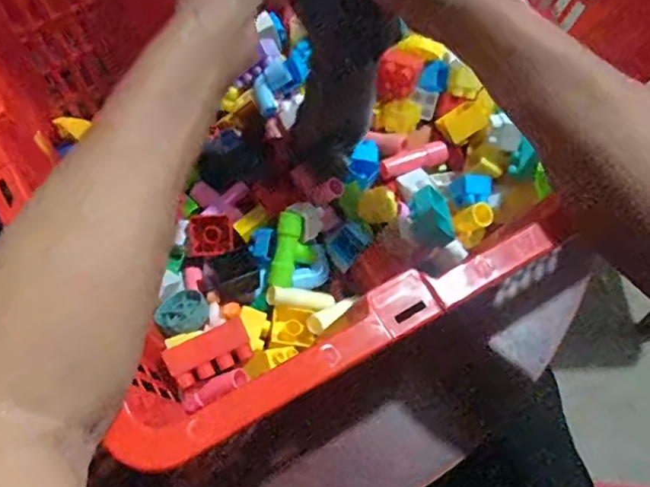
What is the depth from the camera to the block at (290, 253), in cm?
42.3
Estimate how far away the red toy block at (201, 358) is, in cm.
38.1
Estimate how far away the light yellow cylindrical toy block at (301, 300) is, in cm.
42.1
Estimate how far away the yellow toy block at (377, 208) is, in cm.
42.8
